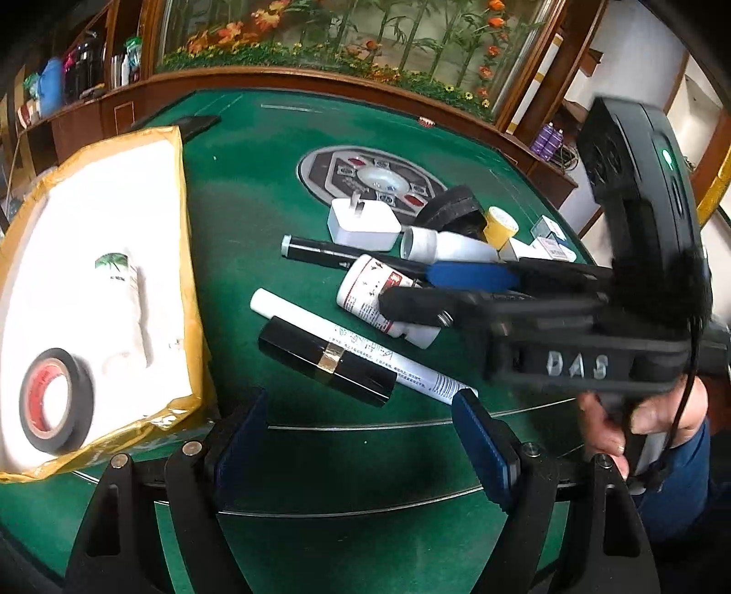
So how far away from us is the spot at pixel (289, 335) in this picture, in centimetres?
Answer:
It's about 14.5 cm away.
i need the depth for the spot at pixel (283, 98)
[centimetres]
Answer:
Roughly 44.3 cm.
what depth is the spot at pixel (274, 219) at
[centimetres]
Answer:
Estimated at 21.3 cm.
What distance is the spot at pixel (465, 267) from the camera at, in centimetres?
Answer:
The depth is 16.7 cm.
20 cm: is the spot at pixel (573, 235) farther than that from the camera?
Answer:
yes
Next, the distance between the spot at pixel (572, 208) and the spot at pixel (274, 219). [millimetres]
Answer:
Estimated: 1823 mm.
